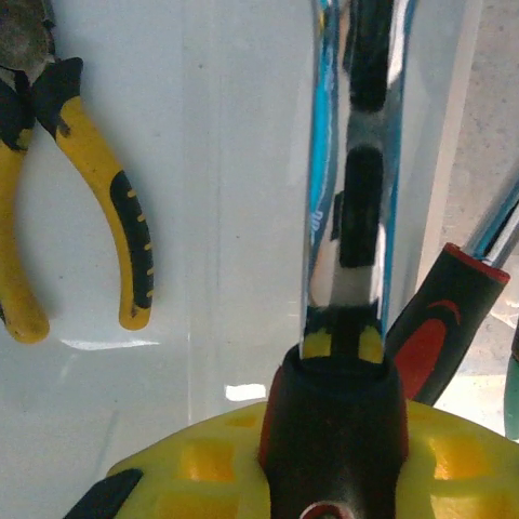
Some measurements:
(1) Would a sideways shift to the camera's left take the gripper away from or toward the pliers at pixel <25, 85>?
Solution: toward
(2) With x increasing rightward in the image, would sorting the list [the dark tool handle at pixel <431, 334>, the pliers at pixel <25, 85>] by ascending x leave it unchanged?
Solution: no
